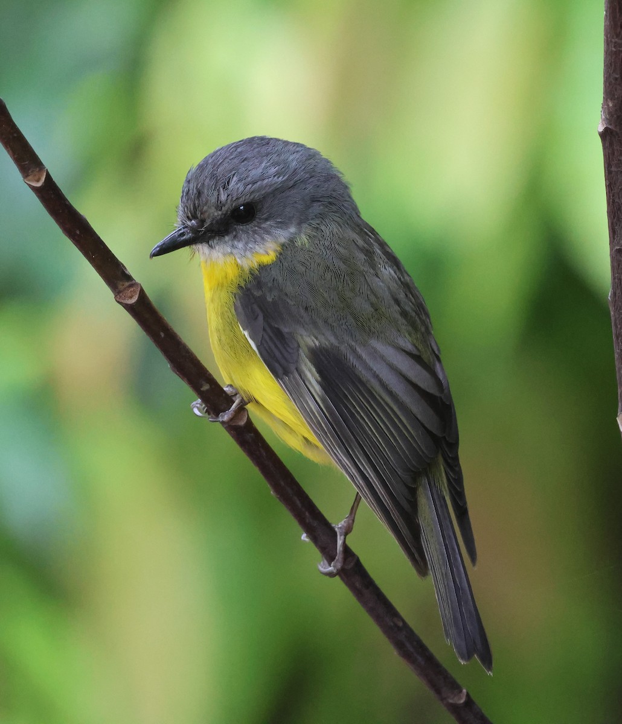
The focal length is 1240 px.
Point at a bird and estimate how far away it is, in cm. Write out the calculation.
Pixel: (332, 350)
Edge pixels: (223, 147), (491, 668)
Size in pixels = √((491 − 223)² + (668 − 147)²) = 586 px
True size ≈ 13.4 cm
Depth = focal length × true size / size in pixels = 1240 × 13.4 / 586 = 28.4 cm
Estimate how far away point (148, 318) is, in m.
0.232
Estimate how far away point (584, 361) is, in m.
0.335
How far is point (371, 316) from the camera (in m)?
0.284
